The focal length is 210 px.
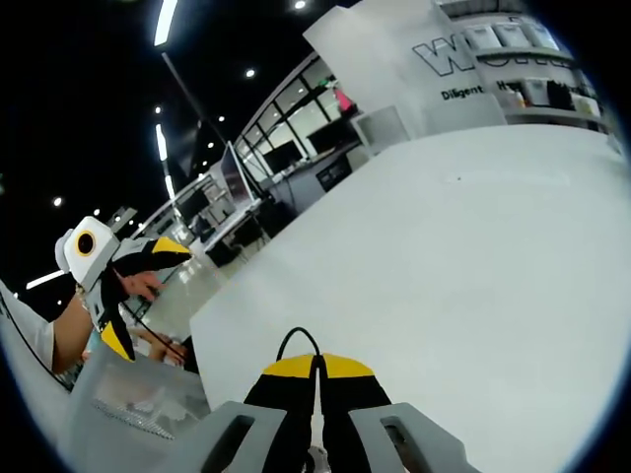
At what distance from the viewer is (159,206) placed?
4.091 m

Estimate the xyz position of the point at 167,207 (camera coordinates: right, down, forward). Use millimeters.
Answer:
(-3774, -1120, 4155)

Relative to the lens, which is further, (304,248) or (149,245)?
(304,248)

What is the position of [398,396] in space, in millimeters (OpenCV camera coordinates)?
(67, 119, 132)

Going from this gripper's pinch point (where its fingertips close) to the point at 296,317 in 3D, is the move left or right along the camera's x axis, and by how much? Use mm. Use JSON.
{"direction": "left", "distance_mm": 35}

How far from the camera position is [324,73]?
7.680 feet

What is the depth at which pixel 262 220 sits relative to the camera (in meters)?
3.001

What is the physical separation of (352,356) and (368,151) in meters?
1.826

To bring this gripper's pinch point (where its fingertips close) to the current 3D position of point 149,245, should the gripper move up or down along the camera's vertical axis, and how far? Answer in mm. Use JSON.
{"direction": "up", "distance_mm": 69}

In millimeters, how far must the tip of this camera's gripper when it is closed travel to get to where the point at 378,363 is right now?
81

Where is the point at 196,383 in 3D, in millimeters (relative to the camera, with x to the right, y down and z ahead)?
(-205, 223, 257)

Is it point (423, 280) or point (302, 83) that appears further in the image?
point (302, 83)

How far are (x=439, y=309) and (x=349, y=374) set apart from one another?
0.481 feet

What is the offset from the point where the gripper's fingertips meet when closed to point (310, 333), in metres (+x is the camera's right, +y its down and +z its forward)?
(-0.014, 0.040, 0.122)

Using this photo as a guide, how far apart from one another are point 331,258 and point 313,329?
0.148 meters

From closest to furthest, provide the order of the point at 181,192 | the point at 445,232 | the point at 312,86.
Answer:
the point at 445,232, the point at 312,86, the point at 181,192

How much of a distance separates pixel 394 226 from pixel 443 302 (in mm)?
188

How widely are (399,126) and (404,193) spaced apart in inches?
54.85

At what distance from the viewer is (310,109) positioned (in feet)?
9.878

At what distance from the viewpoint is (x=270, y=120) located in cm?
361.0

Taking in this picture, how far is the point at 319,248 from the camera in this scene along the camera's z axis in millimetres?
421

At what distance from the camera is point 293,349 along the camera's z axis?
0.237m

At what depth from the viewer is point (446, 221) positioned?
27.6 centimetres

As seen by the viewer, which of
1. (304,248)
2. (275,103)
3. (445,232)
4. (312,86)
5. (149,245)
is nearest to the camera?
(149,245)

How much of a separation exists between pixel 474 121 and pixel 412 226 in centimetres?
99.9

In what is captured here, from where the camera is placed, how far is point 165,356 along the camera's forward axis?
61.5 centimetres

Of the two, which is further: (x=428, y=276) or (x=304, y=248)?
(x=304, y=248)
